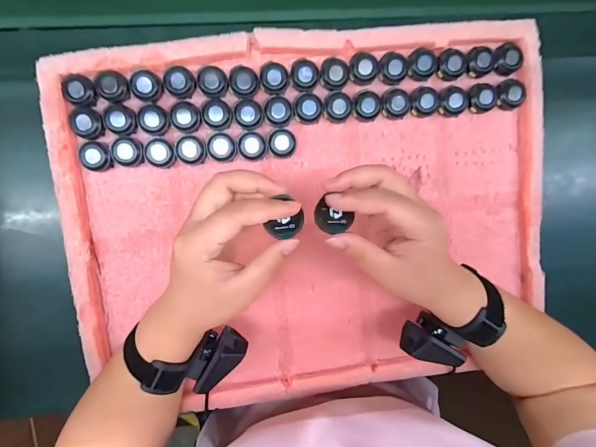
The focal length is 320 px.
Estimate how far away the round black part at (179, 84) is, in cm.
30.7
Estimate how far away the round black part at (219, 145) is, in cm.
31.9
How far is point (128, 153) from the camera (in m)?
0.306
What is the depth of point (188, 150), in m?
0.309
